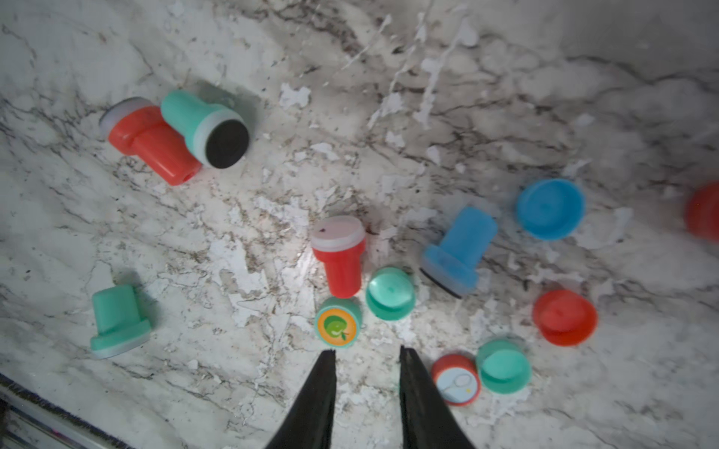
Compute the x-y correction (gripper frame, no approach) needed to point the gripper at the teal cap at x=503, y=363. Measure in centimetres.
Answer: 7.7 right, 3.8 down
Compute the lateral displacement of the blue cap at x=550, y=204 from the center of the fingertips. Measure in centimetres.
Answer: 8.8 right
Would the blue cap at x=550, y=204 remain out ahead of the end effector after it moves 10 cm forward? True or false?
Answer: False
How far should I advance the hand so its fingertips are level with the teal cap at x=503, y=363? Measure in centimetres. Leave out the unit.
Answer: 2.9
